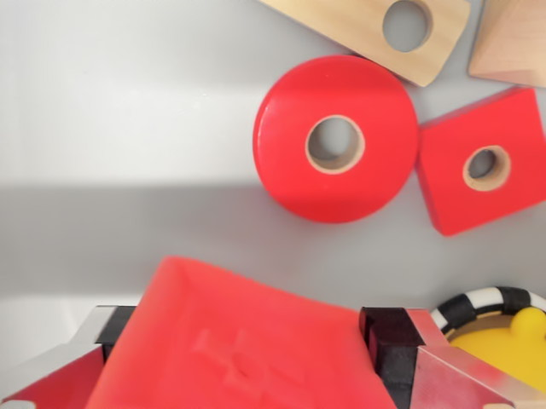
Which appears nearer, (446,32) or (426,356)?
(426,356)

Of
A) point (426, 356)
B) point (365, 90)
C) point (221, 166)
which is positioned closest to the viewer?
point (426, 356)

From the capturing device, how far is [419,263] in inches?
5.72

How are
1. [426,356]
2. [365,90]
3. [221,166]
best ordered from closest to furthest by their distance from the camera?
1. [426,356]
2. [365,90]
3. [221,166]

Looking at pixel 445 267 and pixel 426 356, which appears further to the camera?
pixel 445 267

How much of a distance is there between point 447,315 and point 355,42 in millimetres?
90

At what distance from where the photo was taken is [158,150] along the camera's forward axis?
133 mm

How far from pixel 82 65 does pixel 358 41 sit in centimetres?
7.7

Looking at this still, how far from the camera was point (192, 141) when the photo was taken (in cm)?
13.3

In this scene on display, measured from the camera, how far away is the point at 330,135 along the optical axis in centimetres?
13.2

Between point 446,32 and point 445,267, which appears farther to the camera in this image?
point 445,267

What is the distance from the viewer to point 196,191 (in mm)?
137

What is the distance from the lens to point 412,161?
12.1cm

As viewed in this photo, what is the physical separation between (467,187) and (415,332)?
0.166ft

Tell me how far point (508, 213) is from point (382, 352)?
66 millimetres

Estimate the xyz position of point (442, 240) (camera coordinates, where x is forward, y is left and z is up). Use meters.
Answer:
(0.143, -0.056, -0.011)

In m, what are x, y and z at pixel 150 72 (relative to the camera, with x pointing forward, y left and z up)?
(0.126, 0.034, 0.038)

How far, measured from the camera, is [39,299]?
144 millimetres

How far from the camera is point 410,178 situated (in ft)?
0.45

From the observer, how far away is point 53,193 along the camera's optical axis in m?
0.14

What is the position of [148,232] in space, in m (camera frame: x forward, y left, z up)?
(0.141, 0.039, -0.008)

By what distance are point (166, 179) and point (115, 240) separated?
1.05 inches

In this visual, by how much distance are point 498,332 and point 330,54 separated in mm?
98
